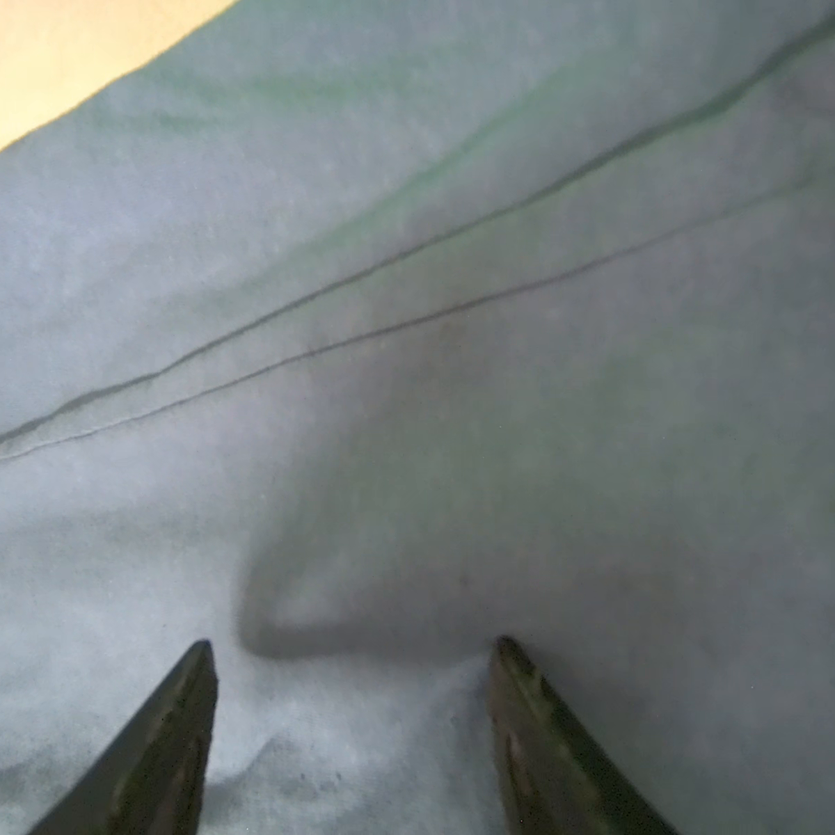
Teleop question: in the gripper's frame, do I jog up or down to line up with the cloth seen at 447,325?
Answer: up
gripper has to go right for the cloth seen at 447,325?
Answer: yes
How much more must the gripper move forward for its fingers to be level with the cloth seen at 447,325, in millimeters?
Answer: 35 mm
